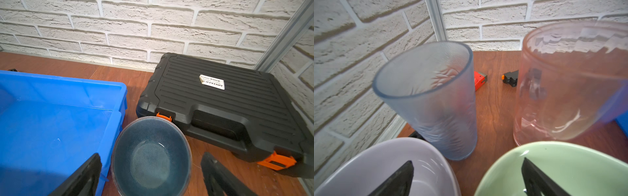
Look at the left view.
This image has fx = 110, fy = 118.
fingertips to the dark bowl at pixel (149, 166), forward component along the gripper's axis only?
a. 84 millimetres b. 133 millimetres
a
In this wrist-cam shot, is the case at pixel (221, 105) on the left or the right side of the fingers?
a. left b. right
b
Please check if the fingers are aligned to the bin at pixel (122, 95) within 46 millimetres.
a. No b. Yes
a
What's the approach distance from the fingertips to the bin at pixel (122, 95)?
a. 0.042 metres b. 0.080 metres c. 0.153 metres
c
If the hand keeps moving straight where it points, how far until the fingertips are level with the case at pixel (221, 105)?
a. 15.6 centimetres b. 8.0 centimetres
a
